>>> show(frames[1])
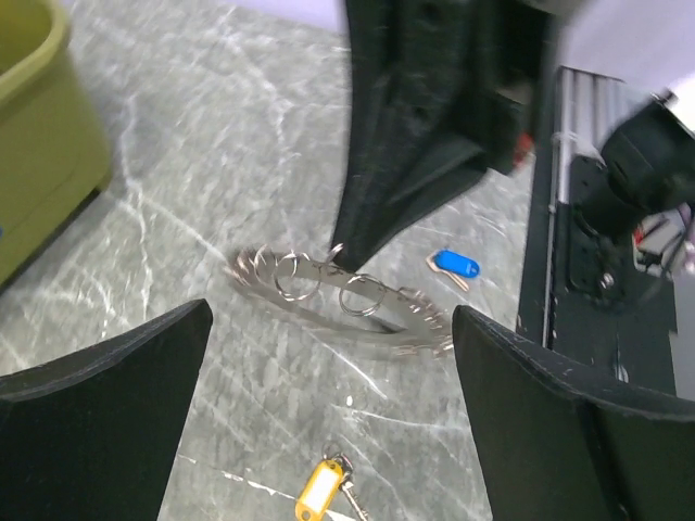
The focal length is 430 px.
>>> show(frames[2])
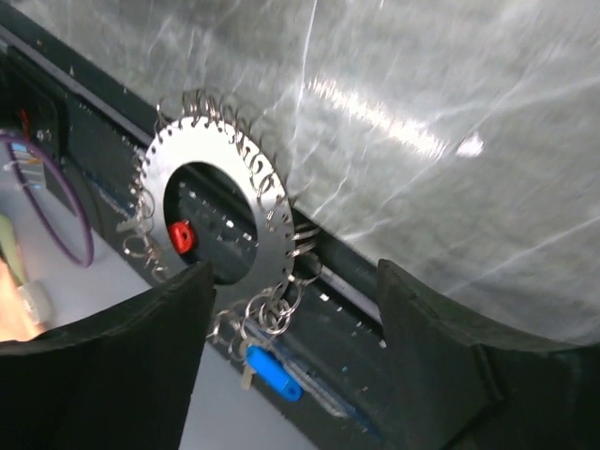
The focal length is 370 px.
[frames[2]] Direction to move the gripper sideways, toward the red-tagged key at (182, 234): left.
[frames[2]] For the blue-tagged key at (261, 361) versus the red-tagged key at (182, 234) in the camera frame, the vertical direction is down.
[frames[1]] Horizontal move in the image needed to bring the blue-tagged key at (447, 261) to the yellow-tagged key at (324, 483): left.
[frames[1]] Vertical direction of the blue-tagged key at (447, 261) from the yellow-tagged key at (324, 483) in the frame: up
